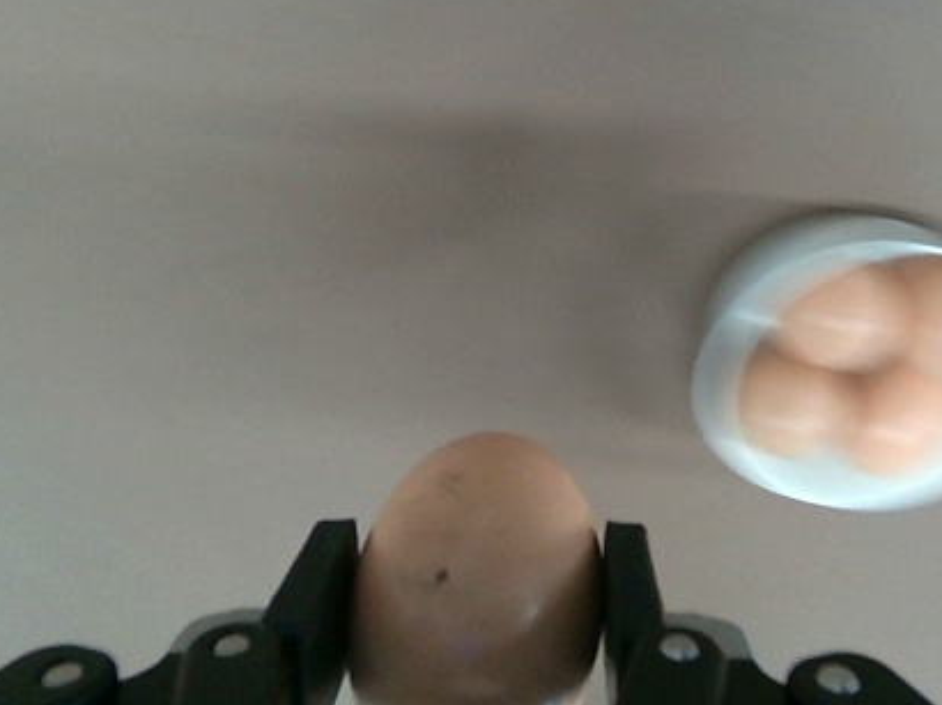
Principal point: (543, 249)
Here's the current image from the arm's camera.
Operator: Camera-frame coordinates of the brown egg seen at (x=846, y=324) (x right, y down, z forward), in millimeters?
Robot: [103, 26, 303]
